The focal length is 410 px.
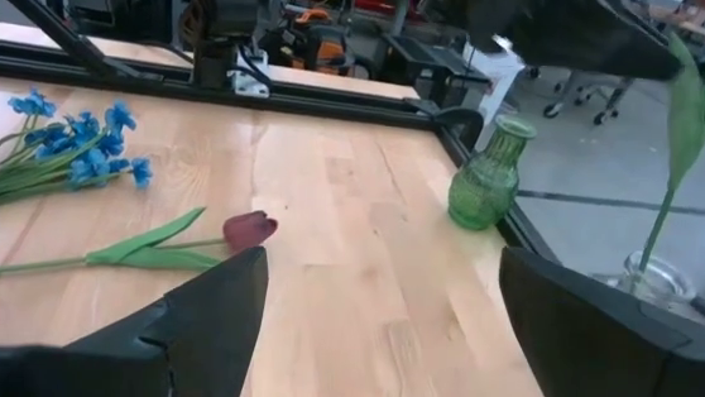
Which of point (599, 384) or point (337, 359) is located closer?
point (599, 384)

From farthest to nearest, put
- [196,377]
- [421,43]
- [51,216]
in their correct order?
[421,43] → [51,216] → [196,377]

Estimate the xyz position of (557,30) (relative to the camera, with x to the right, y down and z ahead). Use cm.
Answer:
(11.7, -9.5, 23.1)

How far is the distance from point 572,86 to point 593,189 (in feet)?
4.59

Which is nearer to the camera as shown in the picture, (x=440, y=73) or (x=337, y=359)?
(x=337, y=359)

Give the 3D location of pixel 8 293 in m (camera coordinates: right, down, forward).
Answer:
(-0.254, 0.070, 0.294)

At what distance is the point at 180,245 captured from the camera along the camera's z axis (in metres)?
0.36

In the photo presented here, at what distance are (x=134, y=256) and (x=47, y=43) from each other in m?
0.47

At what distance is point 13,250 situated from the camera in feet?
1.06

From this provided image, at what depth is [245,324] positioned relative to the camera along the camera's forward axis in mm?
89

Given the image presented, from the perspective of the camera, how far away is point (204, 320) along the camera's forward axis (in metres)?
0.07

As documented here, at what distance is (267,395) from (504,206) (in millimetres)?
327

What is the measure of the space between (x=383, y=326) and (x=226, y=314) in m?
0.29

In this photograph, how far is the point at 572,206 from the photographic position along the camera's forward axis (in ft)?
7.90

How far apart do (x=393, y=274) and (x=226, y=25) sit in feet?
1.23

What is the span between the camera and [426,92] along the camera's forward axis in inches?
87.23

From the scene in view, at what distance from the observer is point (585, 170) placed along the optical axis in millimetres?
2819

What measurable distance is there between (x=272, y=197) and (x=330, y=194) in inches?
2.80

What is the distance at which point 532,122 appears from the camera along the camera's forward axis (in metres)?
3.28

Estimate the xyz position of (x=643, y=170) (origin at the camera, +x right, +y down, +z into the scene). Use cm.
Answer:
(217.9, -21.3, 305.3)

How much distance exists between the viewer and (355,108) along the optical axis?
65.3 cm

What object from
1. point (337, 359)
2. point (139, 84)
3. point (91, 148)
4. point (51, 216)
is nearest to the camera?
point (337, 359)

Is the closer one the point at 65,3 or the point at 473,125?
the point at 473,125
